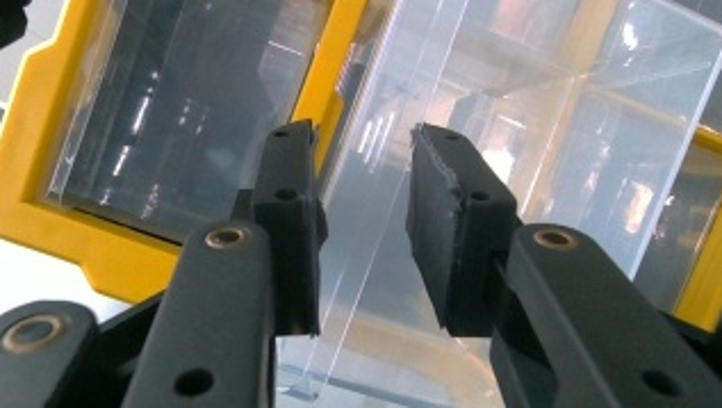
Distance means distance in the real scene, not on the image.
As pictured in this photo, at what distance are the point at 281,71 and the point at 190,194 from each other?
6.2cm

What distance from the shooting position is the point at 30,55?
0.172 meters

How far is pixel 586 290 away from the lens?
0.229ft

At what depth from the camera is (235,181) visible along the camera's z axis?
19.9 centimetres

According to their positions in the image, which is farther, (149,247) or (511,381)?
(149,247)

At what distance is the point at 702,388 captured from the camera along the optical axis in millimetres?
54

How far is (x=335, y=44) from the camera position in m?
0.192

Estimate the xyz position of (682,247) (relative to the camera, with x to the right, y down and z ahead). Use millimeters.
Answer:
(141, 19, 224)

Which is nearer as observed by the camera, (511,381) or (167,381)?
(167,381)

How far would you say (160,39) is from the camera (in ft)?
0.629

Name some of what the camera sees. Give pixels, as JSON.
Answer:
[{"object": "clear drawer", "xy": [522, 153]}]

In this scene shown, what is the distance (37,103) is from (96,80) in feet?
0.073

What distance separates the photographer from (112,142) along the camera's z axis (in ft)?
0.627

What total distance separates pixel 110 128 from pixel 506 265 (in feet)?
0.546

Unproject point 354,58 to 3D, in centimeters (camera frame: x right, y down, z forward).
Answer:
(-0.3, -5.6, 19.2)

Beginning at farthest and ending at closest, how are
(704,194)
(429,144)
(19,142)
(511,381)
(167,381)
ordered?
(704,194), (19,142), (429,144), (511,381), (167,381)

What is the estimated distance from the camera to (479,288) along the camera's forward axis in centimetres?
9.4

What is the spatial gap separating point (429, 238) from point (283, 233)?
0.033m
